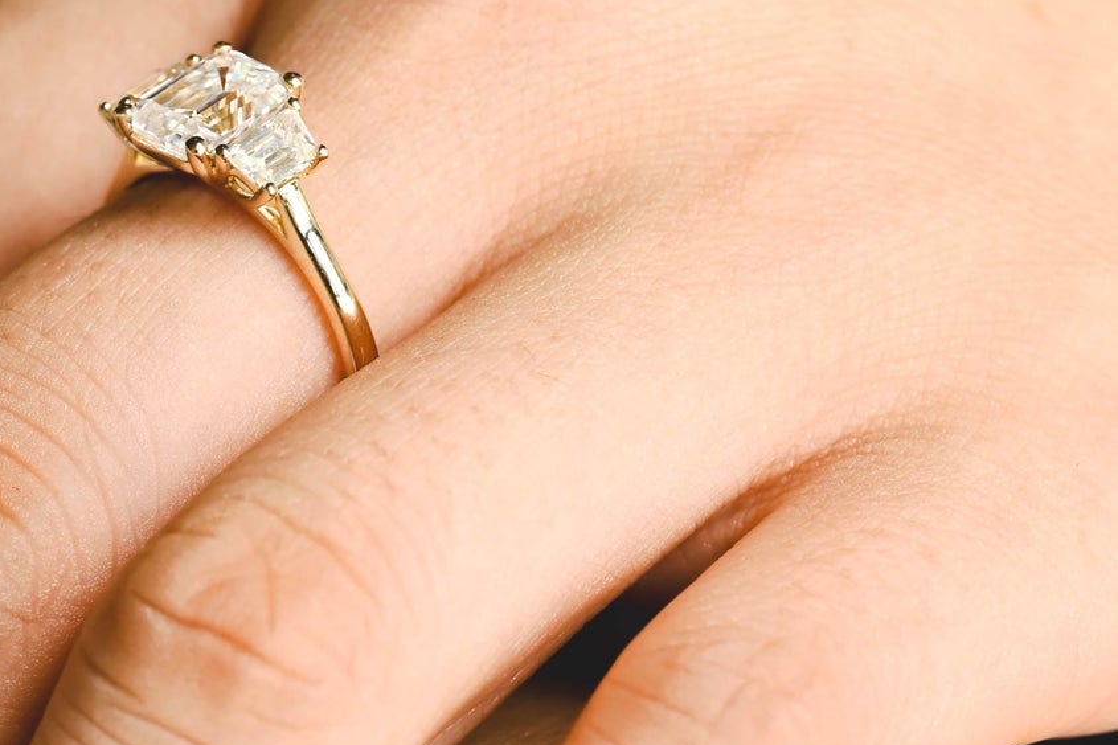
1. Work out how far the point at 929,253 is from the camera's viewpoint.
6.3 inches
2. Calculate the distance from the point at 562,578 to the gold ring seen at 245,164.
1.1 inches
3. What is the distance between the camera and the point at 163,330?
6.1 inches
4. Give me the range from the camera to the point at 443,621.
5.7 inches
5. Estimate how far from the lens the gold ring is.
6.1 inches
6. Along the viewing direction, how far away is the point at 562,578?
5.8 inches
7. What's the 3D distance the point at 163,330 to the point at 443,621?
0.9 inches
